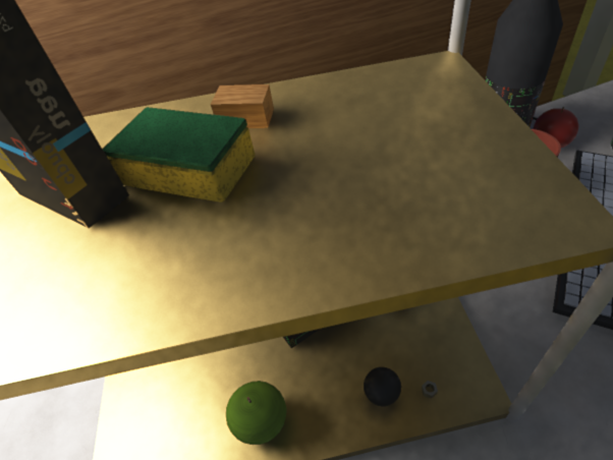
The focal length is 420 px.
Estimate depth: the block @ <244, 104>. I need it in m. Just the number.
0.358

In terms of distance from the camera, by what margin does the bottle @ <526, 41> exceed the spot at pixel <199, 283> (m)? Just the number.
0.324

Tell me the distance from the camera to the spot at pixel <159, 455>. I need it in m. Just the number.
0.466

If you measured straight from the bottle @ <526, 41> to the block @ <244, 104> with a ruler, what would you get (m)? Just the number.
0.453

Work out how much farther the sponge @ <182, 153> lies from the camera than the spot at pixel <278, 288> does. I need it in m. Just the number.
0.047

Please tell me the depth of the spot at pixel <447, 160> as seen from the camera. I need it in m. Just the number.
0.315

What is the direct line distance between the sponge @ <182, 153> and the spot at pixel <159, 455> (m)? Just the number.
0.356

